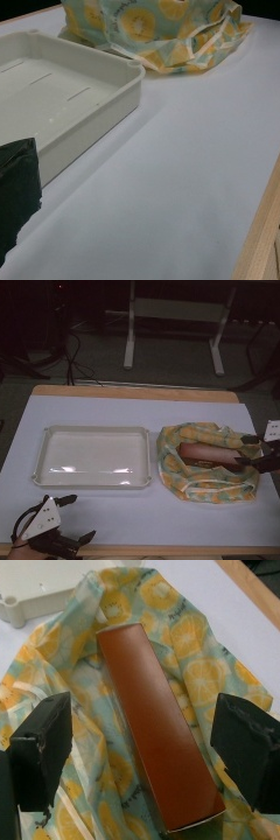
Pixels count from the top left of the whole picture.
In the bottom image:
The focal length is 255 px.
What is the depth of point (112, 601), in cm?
29.2
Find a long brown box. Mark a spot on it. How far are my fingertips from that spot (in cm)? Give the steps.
Where the fingertips would meet: at (137, 714), depth ≈ 11.2 cm
Long brown box: at (155, 729), depth ≈ 21.1 cm
Ahead = object depth − fingertip depth = 21.1 − 11.2 = 9.9 cm
Right of the fingertips ≈ 2.3 cm
Down from the fingertips ≈ 1.8 cm
Distance = √(ahead² + right² + down²) = √(9.9² + 2.3² + 1.8²) = 10.3 cm
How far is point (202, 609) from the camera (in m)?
0.365
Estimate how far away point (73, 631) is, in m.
0.235
